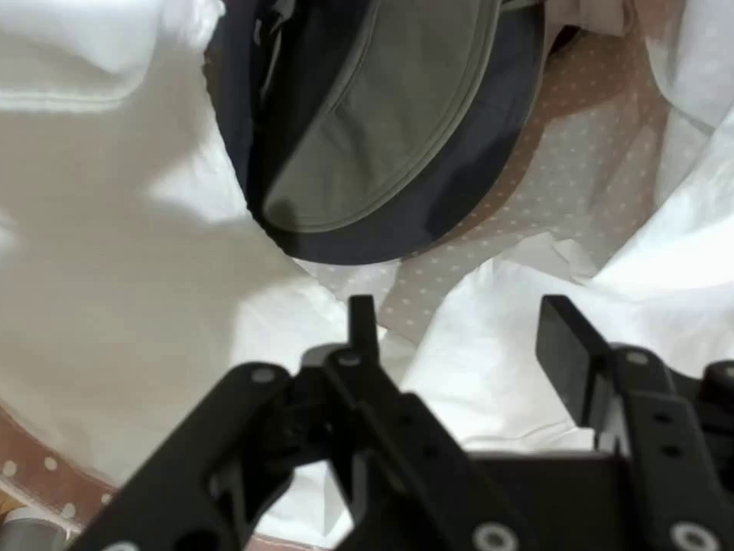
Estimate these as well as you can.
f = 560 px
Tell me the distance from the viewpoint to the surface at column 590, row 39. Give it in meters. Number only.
0.442
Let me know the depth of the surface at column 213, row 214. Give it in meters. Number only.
0.280
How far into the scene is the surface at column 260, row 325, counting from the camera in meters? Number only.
0.282
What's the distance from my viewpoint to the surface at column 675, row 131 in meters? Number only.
0.294
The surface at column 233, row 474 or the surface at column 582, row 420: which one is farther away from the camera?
surface at column 582, row 420
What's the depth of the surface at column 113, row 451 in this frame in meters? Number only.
0.201
